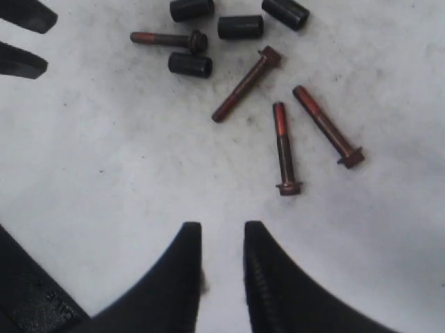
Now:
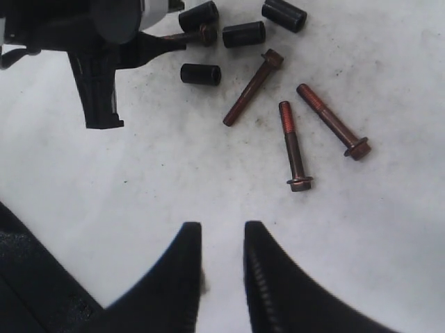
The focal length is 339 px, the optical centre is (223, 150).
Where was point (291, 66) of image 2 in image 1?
[288, 66]
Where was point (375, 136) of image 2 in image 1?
[370, 145]
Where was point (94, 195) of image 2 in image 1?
[65, 184]
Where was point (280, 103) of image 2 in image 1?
[275, 104]
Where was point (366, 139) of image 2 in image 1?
[360, 148]
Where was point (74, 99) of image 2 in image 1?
[45, 77]
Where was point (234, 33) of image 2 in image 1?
[231, 25]
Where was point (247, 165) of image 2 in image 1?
[235, 165]
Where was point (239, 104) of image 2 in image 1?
[231, 100]
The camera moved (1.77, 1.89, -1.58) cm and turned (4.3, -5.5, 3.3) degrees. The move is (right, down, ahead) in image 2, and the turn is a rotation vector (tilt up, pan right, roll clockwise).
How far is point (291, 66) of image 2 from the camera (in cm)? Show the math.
Match in image 1: (288, 66)
Lens distortion: small
Without the rotation = (288, 66) rotated by (-4.3, 5.5, -3.3) degrees = (317, 86)
Disparity in x = 317 - 291 = 26 px
Pixels from centre = 317 - 223 = 94 px
Depth = (focal length * move right - pixels from centre * move ahead) / disparity = (339 * 1.77 - 94 * (-1.58)) / 26 = (600.03 - (-148.52)) / 26 = 748.55 / 26 = 28.8 cm
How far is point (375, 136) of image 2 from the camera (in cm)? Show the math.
Match in image 1: (370, 145)
Lens distortion: small
Without the rotation = (370, 145) rotated by (-4.3, 5.5, -3.3) degrees = (411, 161)
Disparity in x = 411 - 375 = 36 px
Pixels from centre = 411 - 223 = 188 px
Depth = (focal length * move right - pixels from centre * move ahead) / disparity = (339 * 1.77 - 188 * (-1.58)) / 36 = (600.03 - (-297.04)) / 36 = 897.07 / 36 = 24.9 cm
